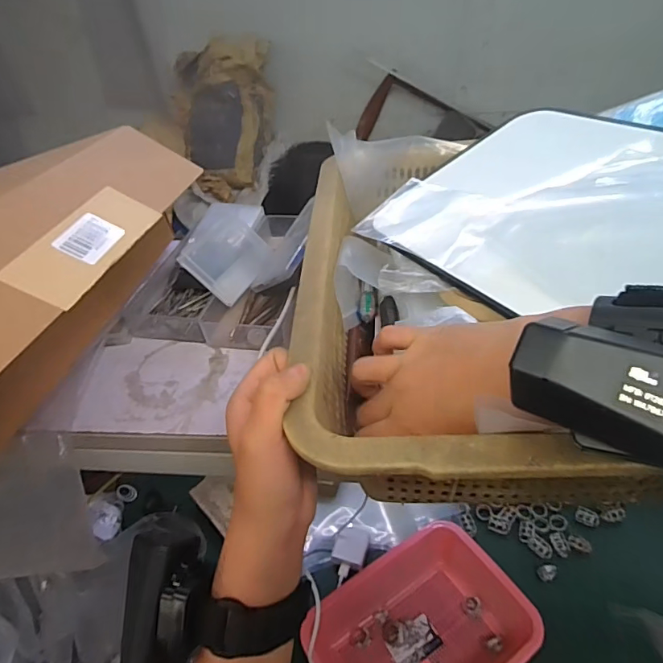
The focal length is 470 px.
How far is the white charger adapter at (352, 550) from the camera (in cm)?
73.0
